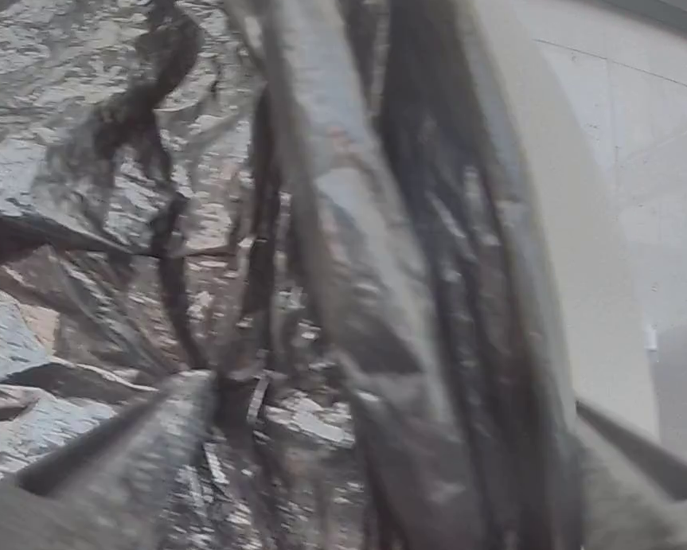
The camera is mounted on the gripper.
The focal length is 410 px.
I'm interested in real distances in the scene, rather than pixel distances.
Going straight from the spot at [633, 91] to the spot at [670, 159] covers 5.2 inches.
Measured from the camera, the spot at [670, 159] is 21.9 inches away.
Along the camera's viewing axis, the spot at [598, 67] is 22.2 inches out.
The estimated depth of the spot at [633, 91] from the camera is 22.2 inches.
